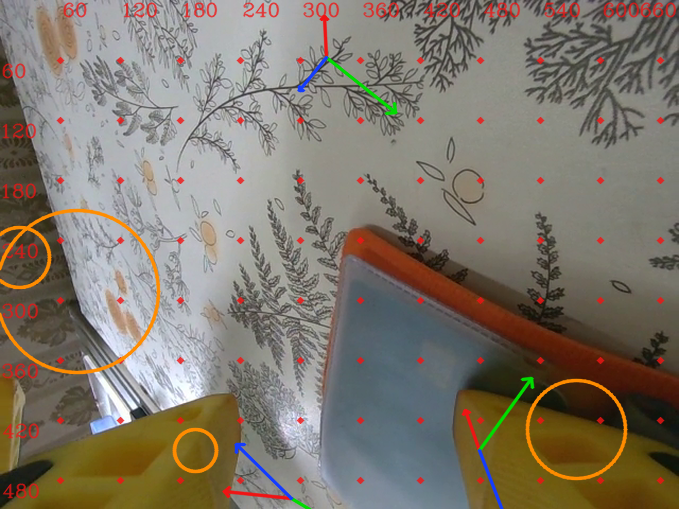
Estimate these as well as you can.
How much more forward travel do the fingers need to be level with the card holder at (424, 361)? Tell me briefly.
Still 0.010m.
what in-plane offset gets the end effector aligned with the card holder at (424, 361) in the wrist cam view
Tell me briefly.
0.019m right and 0.006m up, roughly.
